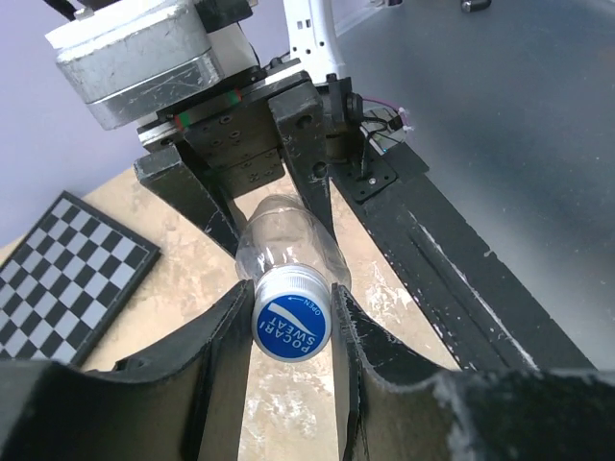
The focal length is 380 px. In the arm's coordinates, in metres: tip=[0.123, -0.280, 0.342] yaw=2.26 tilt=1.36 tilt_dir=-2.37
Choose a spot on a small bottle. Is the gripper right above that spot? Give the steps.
Small bottle: pixel (284, 283)
Spot straight below the gripper: (292, 295)
Gap right in the image ~ 0.003 m
Gap up in the image ~ -0.001 m
Image right, in the arm's axes = (cos(yaw), sin(yaw)) = (cos(2.26), sin(2.26)) = (-0.636, 0.772)
Image up, in the arm's axes = (-sin(yaw), cos(yaw)) = (-0.772, -0.636)
Move = gap right * image right + gap up * image up = 0.003 * (-0.636, 0.772) + (-0.001) * (-0.772, -0.636) = (-0.001, 0.003) m
Goal = tip + move = (0.123, -0.280) + (-0.001, 0.003) = (0.122, -0.277) m
Distance to move = sqrt((-0.001)**2 + 0.003**2) = 0.003 m
Lined up (within 0.02 m)? 0.003 < 0.02, so yes
